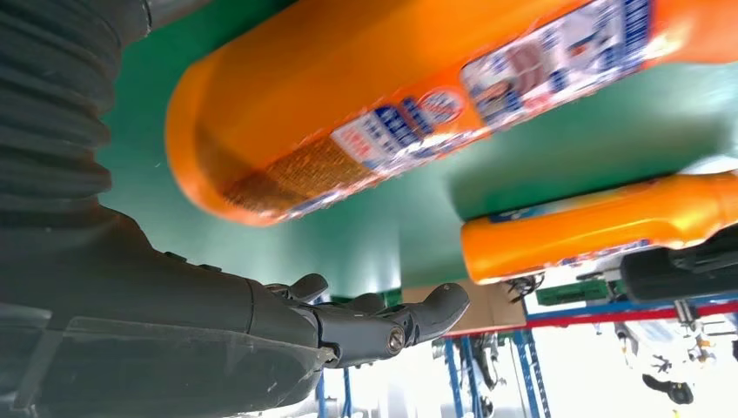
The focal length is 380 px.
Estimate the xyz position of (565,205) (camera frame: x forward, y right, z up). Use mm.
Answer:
(388, 206, 9)

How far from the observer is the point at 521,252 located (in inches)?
15.53

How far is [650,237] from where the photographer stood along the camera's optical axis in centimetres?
35.8

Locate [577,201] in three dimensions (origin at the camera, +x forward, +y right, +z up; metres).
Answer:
(0.386, 0.218, 0.013)

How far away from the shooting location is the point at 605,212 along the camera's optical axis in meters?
0.366

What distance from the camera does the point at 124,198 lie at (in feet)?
1.033

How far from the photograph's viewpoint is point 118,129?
228mm

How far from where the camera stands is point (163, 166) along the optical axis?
0.896 ft

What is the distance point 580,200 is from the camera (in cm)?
38.5

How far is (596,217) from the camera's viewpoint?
36.8 centimetres

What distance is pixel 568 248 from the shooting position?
37.9cm
